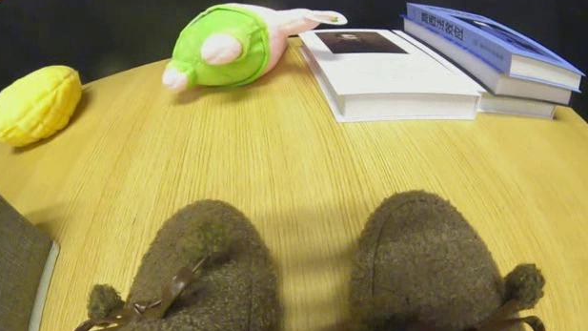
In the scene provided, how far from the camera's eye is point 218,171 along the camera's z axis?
26.8cm

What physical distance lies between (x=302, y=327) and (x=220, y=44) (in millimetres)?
290

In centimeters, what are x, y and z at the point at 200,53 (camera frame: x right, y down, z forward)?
(-9.5, -14.6, 31.8)

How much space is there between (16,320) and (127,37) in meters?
0.639

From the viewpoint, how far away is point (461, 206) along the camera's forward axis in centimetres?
21.5

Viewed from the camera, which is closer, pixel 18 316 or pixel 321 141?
pixel 18 316

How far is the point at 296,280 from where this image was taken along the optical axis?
0.177 meters

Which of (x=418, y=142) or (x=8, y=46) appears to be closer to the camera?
(x=418, y=142)

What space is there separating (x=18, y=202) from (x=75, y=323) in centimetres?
23.9

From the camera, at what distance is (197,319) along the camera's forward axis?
10.2cm

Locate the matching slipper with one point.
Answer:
[441,299]

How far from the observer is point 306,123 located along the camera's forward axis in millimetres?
313

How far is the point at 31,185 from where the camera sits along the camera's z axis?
29.7cm

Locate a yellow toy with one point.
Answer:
[36, 104]

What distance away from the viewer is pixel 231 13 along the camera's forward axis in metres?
0.315

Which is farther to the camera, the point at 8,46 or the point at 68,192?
the point at 8,46

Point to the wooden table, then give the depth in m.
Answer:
(298, 156), 0.273 m

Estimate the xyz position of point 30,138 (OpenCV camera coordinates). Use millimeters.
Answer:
(-386, -72, 350)

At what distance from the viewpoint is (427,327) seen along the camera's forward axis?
0.298ft

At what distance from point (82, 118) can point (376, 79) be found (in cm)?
42.8
